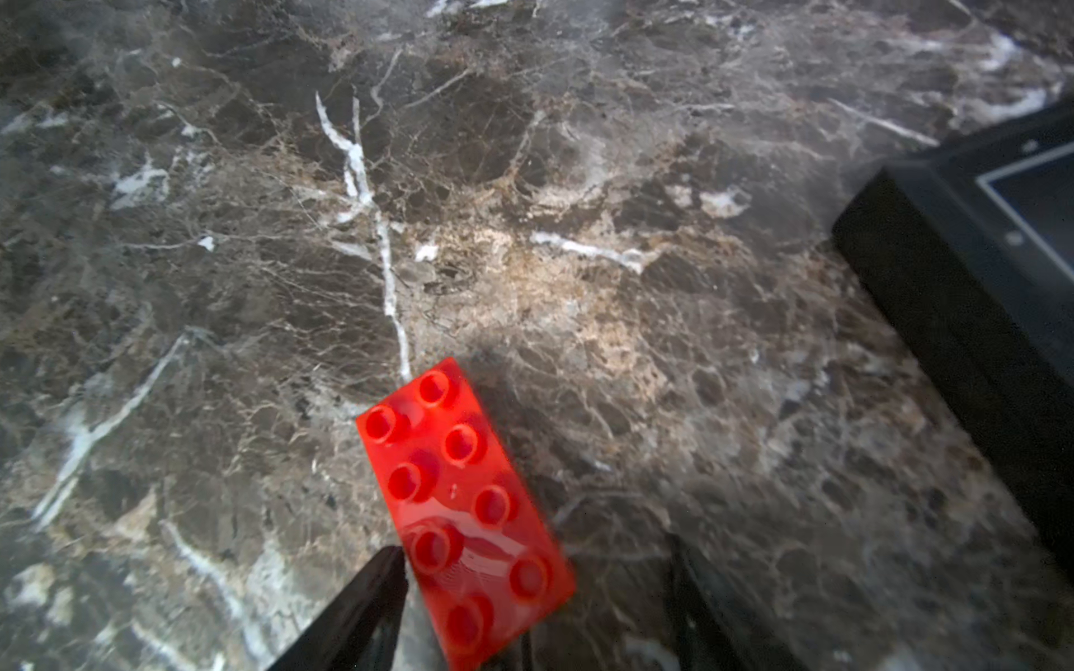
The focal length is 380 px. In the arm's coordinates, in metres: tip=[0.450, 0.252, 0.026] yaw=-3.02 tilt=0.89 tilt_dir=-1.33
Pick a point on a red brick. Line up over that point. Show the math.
Red brick: at (466, 510)
Going straight down, the gripper lands at: (534, 559)
Gap right in the image ≈ -0.015 m
Gap up in the image ≈ 0.010 m
Image right, in the arm's axes = (cos(yaw), sin(yaw)) = (cos(-3.02), sin(-3.02)) = (-0.993, -0.121)
Image up, in the arm's axes = (-sin(yaw), cos(yaw)) = (0.121, -0.993)
Move = gap right × image right + gap up × image up = -0.015 × (-0.993, -0.121) + 0.010 × (0.121, -0.993) = (0.016, -0.008) m
Goal = tip + move = (0.450, 0.252) + (0.016, -0.008) = (0.466, 0.244) m
Distance to move = √(0.016² + (-0.008)²) = 0.018 m
Lined up before moving (within 0.02 m)? 0.018 < 0.02, so yes
